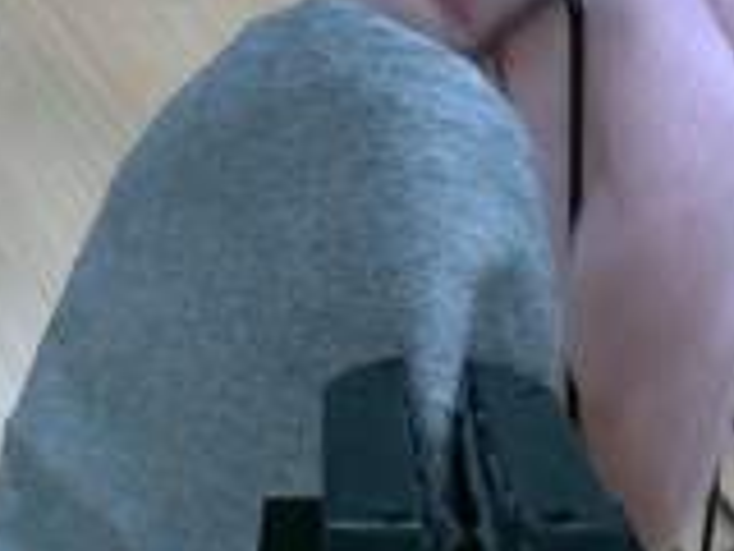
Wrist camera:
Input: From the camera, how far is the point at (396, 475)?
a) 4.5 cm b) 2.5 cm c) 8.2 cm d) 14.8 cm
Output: c) 8.2 cm
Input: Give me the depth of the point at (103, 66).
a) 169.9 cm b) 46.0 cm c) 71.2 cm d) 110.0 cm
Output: b) 46.0 cm
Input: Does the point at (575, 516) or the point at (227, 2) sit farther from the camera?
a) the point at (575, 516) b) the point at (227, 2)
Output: b) the point at (227, 2)
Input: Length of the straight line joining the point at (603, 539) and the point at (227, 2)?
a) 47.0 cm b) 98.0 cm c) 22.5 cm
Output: a) 47.0 cm
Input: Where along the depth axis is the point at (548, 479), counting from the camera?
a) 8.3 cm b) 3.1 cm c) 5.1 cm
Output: a) 8.3 cm
